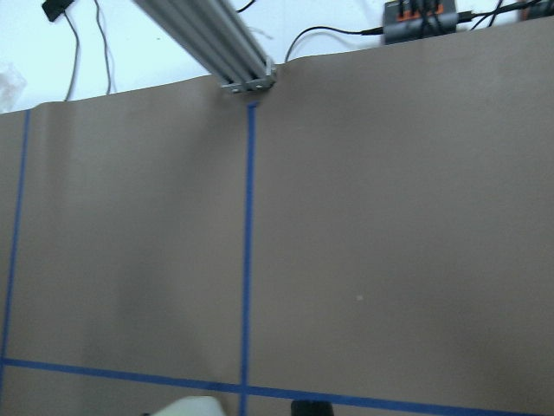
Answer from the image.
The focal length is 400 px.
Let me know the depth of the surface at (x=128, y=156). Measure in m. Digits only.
0.552
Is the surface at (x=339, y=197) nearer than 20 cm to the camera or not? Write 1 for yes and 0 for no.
0
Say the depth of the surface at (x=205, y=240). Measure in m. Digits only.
0.502
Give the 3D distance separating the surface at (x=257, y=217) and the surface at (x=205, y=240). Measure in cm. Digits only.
7.4
